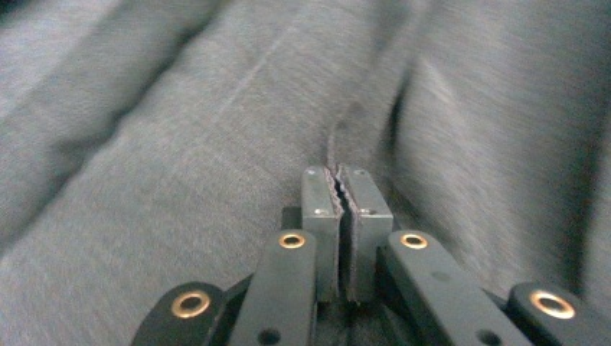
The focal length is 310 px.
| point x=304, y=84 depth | 0.149m |
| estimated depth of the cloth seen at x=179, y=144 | 0.130m |
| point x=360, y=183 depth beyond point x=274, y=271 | 0.029m |
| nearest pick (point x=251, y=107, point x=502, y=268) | point x=502, y=268 |
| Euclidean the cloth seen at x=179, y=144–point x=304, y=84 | 0.063m |
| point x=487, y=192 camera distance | 0.111m |
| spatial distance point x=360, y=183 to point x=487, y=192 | 0.053m |
